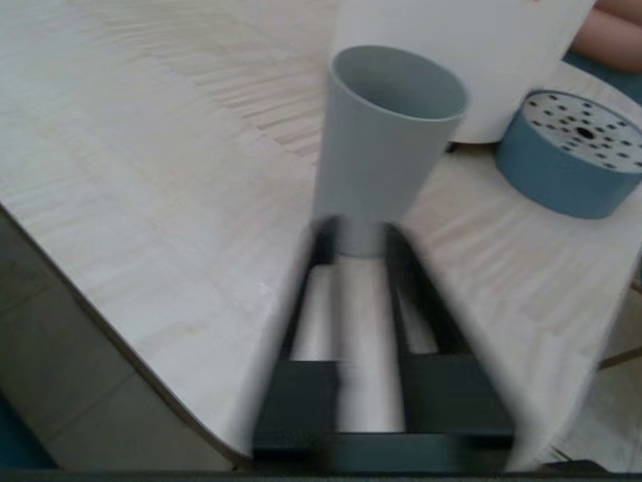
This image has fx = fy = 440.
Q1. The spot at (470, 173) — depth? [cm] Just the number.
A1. 40.3

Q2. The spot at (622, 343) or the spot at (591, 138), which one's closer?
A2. spot at (591, 138)

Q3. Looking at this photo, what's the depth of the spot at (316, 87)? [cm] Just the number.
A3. 46.7

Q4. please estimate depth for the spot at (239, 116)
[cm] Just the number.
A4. 40.4

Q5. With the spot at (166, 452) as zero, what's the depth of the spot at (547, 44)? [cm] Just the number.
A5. -47.4

